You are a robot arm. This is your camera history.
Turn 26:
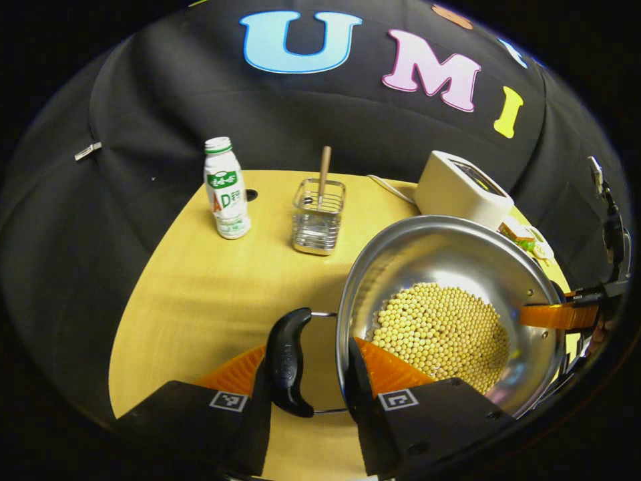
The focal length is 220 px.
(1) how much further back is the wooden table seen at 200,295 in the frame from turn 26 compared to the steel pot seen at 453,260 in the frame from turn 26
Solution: Behind the steel pot seen at 453,260 in the frame from turn 26, at a greater camera distance, sits the wooden table seen at 200,295 in the frame from turn 26, by 0.055 metres.
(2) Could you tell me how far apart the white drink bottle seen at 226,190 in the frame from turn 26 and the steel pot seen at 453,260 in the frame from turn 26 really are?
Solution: The white drink bottle seen at 226,190 in the frame from turn 26 and the steel pot seen at 453,260 in the frame from turn 26 are 0.322 metres apart.
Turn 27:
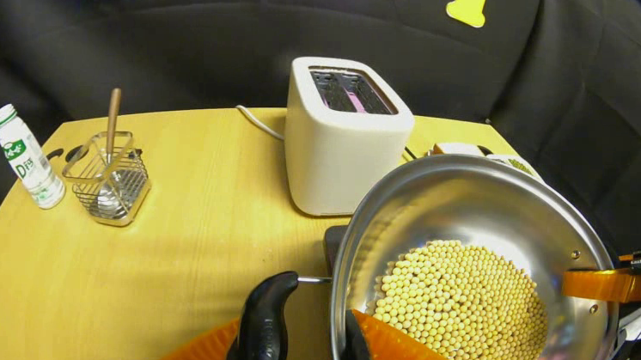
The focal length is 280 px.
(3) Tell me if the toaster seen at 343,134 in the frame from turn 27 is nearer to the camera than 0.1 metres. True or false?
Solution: False
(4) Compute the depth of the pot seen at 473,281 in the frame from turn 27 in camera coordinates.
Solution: The distance between the lens and the pot seen at 473,281 in the frame from turn 27 is 0.197 metres.
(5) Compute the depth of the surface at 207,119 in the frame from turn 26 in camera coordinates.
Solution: In camera coordinates, the surface at 207,119 in the frame from turn 26 has a depth of 0.457 metres.
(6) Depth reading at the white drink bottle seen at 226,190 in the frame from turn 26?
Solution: The scene depth at the white drink bottle seen at 226,190 in the frame from turn 26 is 0.292 metres.
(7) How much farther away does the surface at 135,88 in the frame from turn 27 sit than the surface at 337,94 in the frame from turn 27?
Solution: Measured from the camera, the surface at 135,88 in the frame from turn 27 sits behind the surface at 337,94 in the frame from turn 27 by 0.182 metres.
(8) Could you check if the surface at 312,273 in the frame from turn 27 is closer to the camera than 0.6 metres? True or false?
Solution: True
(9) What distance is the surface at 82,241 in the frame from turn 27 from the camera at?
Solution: The surface at 82,241 in the frame from turn 27 appears at a camera distance of 0.265 metres.
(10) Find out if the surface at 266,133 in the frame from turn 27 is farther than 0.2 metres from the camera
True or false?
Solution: True
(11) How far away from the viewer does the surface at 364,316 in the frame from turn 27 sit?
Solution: The surface at 364,316 in the frame from turn 27 sits 0.128 metres from the camera.
